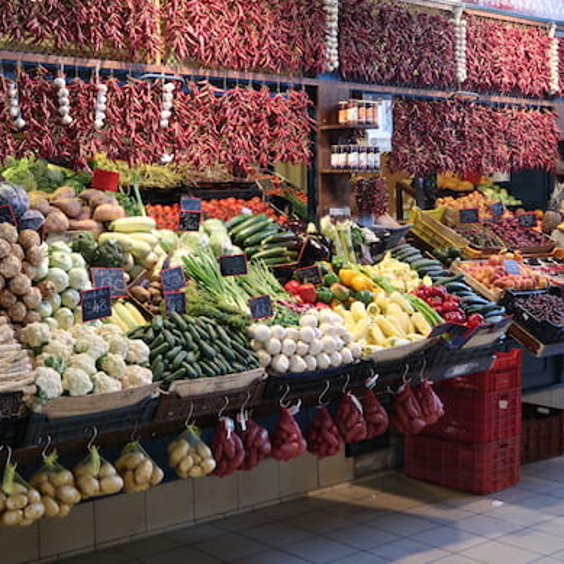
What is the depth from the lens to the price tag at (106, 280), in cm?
533.6
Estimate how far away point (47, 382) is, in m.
4.145
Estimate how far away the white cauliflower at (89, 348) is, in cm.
459.0
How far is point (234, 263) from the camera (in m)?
5.961
